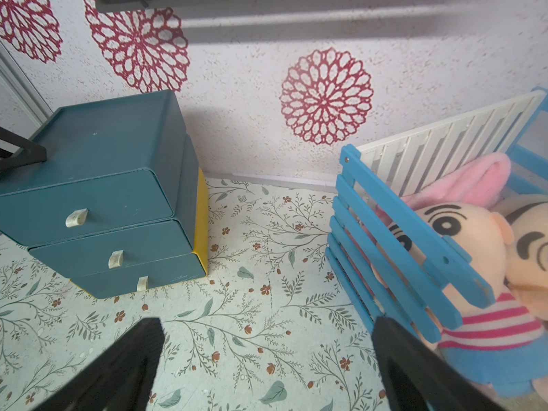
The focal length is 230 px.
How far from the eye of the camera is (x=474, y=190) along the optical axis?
31.4 cm

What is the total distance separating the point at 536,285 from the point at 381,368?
23.4cm

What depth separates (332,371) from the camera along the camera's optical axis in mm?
302

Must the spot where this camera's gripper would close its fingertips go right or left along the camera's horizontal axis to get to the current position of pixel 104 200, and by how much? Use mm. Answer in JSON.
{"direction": "left", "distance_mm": 183}

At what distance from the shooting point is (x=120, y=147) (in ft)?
0.847

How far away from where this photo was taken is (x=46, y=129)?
0.970 ft

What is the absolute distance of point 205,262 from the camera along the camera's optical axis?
1.269 feet

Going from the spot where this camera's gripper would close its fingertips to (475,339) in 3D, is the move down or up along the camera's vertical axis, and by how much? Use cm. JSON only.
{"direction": "down", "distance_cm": 6.5}

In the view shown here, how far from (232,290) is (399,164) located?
302 mm

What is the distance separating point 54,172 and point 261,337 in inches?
12.37

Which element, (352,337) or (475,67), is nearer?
(352,337)

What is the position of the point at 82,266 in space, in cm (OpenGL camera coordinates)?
(-26.2, -7.8, -30.7)

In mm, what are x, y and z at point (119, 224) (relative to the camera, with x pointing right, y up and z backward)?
(-188, -21, -274)

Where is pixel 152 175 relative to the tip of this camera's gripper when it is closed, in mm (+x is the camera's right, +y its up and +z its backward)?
(-126, 79, -143)

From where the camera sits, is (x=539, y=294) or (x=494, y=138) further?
(x=494, y=138)

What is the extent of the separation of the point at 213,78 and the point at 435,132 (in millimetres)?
392

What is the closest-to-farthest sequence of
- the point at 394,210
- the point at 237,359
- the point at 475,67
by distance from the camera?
the point at 394,210 → the point at 237,359 → the point at 475,67

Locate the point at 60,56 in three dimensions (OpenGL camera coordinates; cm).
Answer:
(-48.0, 31.1, -49.3)

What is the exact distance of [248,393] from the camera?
29.3 cm

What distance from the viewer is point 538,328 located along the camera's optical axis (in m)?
0.208

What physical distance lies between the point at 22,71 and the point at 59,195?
591 mm

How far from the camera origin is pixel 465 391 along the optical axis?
0.206 feet

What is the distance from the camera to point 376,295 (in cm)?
28.2

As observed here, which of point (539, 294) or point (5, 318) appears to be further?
point (5, 318)

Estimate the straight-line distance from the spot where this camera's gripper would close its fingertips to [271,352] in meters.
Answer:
0.264

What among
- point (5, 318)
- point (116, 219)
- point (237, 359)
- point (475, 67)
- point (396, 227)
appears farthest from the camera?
point (5, 318)

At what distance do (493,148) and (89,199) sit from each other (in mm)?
529
